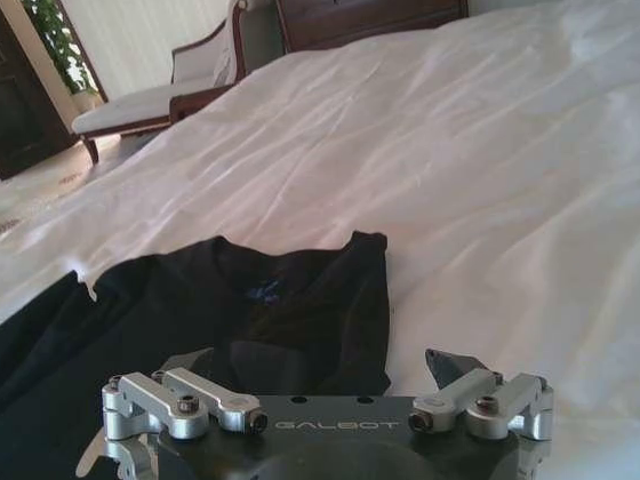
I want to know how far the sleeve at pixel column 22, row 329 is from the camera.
~39.2 cm
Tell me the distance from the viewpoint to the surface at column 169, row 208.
~64.9 cm
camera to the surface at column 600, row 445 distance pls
~23.0 cm
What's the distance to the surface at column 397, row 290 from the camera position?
~37.4 cm
